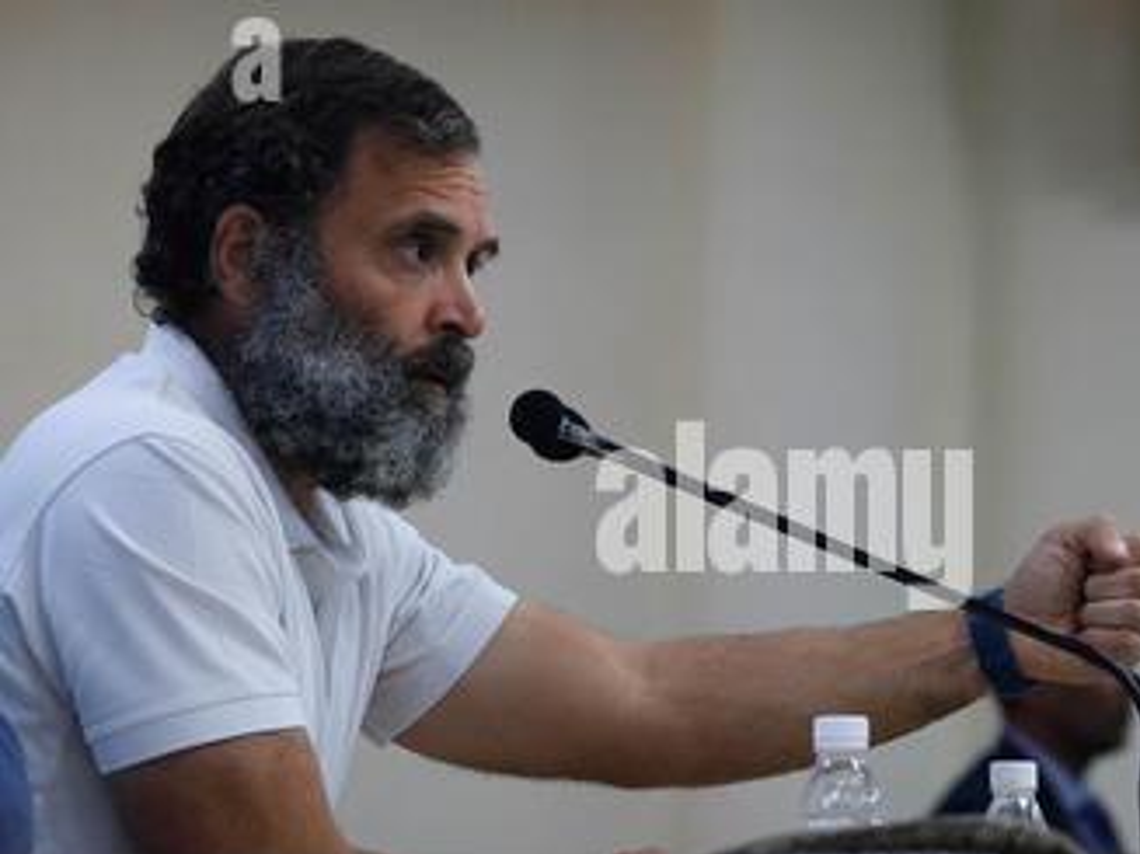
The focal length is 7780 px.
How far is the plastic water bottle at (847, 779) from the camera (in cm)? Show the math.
Opposite edges: (842, 714), (842, 828)
True span ≈ 6.8 cm
Apparent span = 828 - 714 = 114 px
Depth = focal length * true span / apparent span = 7780 * 6.8 / 114 = 464.1 cm
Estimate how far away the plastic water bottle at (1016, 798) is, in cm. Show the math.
Opposite edges: (1021, 759), (1021, 825)
True span ≈ 3.8 cm
Apparent span = 825 - 759 = 66 px
Depth = focal length * true span / apparent span = 7780 * 3.8 / 66 = 447.9 cm
